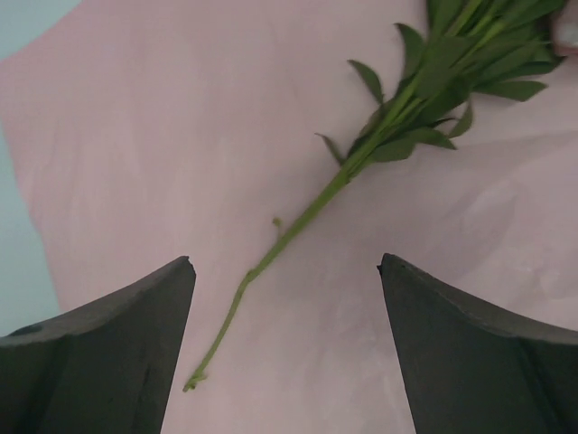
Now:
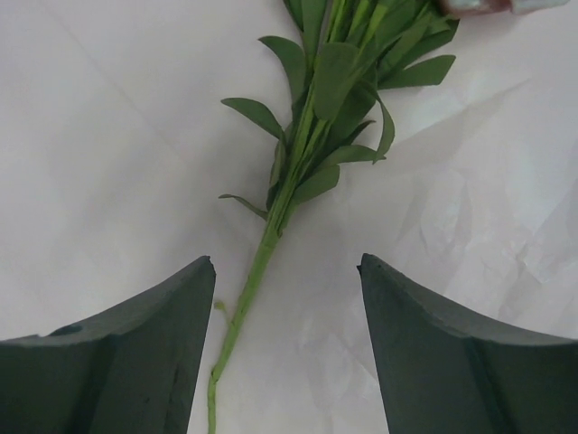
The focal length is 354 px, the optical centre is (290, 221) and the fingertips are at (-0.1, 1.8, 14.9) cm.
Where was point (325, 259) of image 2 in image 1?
[373, 217]
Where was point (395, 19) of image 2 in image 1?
[507, 40]
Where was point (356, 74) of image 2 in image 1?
[459, 68]
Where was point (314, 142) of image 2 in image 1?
[405, 114]
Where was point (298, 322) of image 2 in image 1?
[332, 259]
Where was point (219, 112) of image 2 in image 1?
[342, 71]
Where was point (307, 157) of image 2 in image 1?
[395, 125]
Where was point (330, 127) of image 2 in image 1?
[423, 109]
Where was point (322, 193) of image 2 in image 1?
[394, 161]
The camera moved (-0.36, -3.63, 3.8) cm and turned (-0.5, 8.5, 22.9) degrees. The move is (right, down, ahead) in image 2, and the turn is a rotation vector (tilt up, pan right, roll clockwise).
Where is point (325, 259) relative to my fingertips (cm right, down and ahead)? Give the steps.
Same point in image 1: (373, 217)
Lens distortion: small
Without the rotation = (373, 217) rotated by (0.5, -8.5, -22.9) degrees = (312, 193)
Disparity in y = 193 - 259 = -66 px
Pixels from centre = 193 - 221 = -28 px
Depth = (focal length * move down - pixels from centre * move ahead) / disparity = (354 * (-3.63) - (-28) * 3.8) / (-66) = (-1285.02 - (-106.4)) / (-66) = -1178.62 / (-66) = 17.9 cm
Right of the camera = (x - centre x) * depth / focal length = (325 - 290) * 17.9 / 354 = 1.8 cm
Down from the camera = (y - centre y) * depth / focal length = (259 - 221) * 17.9 / 354 = 1.9 cm
From the fingertips = (right, down, depth) - fingertips = (1.8, 1.9, 17.9) - (-0.1, 1.8, 14.9) = (1.9, 0.1, 3.0) cm
Is that point where the fingertips would close? no
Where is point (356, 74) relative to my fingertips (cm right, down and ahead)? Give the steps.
Same point in image 1: (459, 68)
Lens distortion: small
Without the rotation = (459, 68) rotated by (0.5, -8.5, -22.9) degrees = (331, 30)
Disparity in y = 30 - 74 = -44 px
Pixels from centre = 30 - 221 = -191 px
Depth = (focal length * move down - pixels from centre * move ahead) / disparity = (354 * (-3.63) - (-191) * 3.8) / (-44) = (-1285.02 - (-725.8)) / (-44) = -559.22 / (-44) = 12.7 cm
Right of the camera = (x - centre x) * depth / focal length = (356 - 290) * 12.7 / 354 = 2.4 cm
Down from the camera = (y - centre y) * depth / focal length = (74 - 221) * 12.7 / 354 = -5.3 cm
From the fingertips = (right, down, depth) - fingertips = (2.4, -5.3, 12.7) - (-0.1, 1.8, 14.9) = (2.5, -7.1, -2.2) cm
Is that point where the fingertips would close? no
